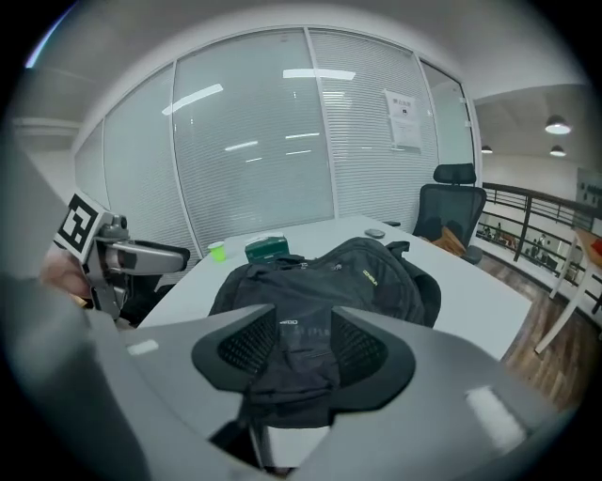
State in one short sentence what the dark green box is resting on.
The dark green box is on the white table.
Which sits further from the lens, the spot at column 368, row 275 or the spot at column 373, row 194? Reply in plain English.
Probably the spot at column 373, row 194.
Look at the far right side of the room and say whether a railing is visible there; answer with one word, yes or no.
Yes
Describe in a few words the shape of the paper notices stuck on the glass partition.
Flat and rectangular
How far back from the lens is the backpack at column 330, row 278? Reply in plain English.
0.309 m, roughly.
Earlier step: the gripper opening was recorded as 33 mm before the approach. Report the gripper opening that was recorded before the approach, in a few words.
33 mm
